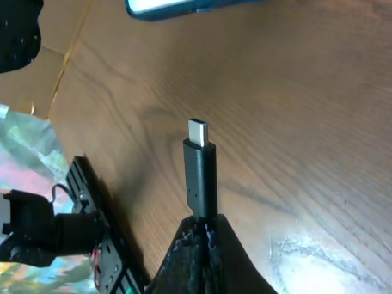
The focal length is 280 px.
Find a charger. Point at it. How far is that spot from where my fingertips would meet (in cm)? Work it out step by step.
Where the fingertips would meet: pixel (196, 240), depth ≈ 9.5 cm
Charger: pixel (200, 178), depth ≈ 9.0 cm
Forward = object depth − fingertip depth = 9.0 − 9.5 = -0.5 cm
Right of the fingertips ≈ 0.1 cm
Down from the fingertips ≈ -2.2 cm
Straight-line distance = √(forward² + right² + down²) = √((-0.5)² + 0.1² + (-2.2)²) = 2.3 cm
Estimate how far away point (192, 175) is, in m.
0.093
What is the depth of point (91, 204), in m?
0.474
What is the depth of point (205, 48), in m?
0.381
